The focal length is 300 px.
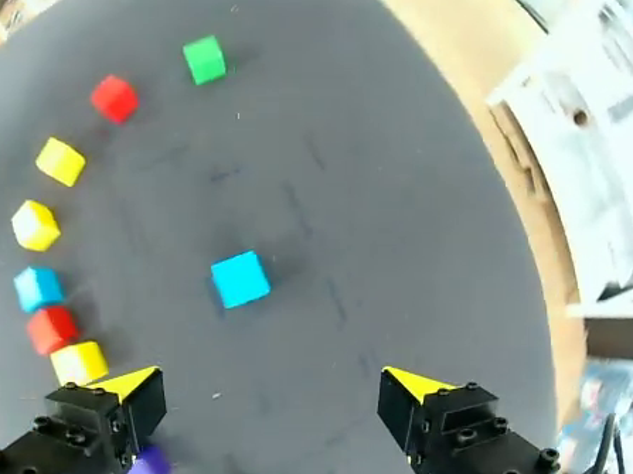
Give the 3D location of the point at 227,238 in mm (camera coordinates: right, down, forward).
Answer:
(-67, 0, 221)

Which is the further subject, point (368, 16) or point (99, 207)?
point (368, 16)

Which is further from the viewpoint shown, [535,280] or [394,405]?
[535,280]

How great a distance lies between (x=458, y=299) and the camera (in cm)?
23.7

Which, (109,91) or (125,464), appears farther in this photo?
(109,91)

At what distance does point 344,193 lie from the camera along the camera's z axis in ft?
0.787

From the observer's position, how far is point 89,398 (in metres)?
0.055

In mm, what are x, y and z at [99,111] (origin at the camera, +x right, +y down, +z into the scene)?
(-213, -137, 227)

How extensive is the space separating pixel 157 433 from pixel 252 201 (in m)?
0.210

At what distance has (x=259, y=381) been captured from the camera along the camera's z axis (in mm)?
204

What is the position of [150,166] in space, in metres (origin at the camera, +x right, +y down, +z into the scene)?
(-0.139, -0.064, 0.223)

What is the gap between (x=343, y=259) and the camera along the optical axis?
230 millimetres

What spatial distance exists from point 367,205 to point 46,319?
0.919ft

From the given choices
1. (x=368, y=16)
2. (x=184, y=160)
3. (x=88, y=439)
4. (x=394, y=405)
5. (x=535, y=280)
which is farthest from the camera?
(x=368, y=16)

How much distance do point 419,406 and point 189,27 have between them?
38.4 cm

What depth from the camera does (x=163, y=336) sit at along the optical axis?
0.200 metres

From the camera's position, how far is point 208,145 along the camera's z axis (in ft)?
0.765

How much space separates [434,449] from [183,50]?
361 millimetres

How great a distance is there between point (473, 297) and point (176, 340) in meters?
0.253

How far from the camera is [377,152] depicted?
0.251m

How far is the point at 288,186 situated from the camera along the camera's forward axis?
235mm

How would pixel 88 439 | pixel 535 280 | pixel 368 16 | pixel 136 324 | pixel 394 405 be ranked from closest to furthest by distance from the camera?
pixel 88 439 → pixel 394 405 → pixel 136 324 → pixel 535 280 → pixel 368 16

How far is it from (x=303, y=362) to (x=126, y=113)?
274 mm
